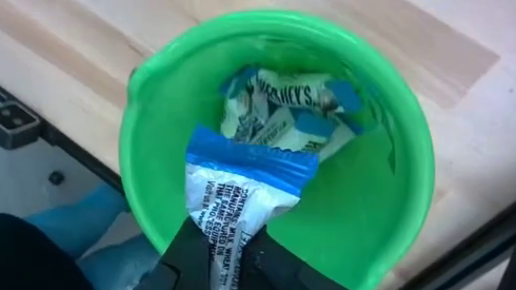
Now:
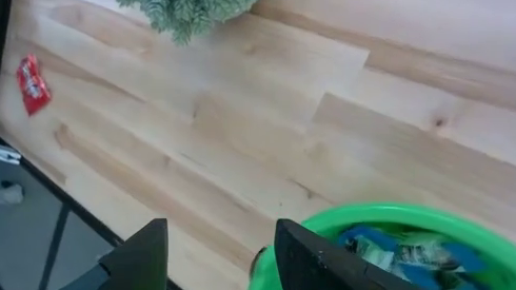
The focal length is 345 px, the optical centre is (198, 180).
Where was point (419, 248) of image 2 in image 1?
[306, 88]
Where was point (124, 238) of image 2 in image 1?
[8, 90]
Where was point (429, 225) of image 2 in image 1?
[306, 33]
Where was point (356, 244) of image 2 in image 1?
[248, 86]
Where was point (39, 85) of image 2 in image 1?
out of view
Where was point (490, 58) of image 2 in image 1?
out of view
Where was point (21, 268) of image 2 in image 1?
out of view
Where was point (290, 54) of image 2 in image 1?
out of view
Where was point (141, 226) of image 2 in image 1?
[26, 74]
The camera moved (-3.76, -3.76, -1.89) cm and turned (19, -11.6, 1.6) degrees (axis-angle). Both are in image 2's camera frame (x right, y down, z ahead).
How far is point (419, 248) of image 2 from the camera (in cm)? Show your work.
Match in image 1: (306, 88)
Lens distortion: small
Without the rotation = (306, 88) rotated by (-19, 11.6, -1.6) degrees = (383, 198)
Parallax in y = 198 - 248 = -50 px
Pixels from centre = 198 - 180 = 18 px
Depth = (focal length × move down - pixels from centre × move ahead) / parallax = (345 × (-3.76) - 18 × (-1.89)) / (-50) = (-1297.2 - (-34.02)) / (-50) = -1263.18 / (-50) = 25.3 cm
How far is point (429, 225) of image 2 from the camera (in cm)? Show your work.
Match in image 1: (306, 33)
Lens distortion: small
Without the rotation = (306, 33) rotated by (-19, 11.6, -1.6) degrees = (374, 145)
Parallax in y = 145 - 225 = -80 px
Pixels from centre = 145 - 180 = -35 px
Depth = (focal length × move down - pixels from centre × move ahead) / parallax = (345 × (-3.76) - (-35) × (-1.89)) / (-80) = (-1297.2 - 66.15) / (-80) = -1363.35 / (-80) = 17.0 cm
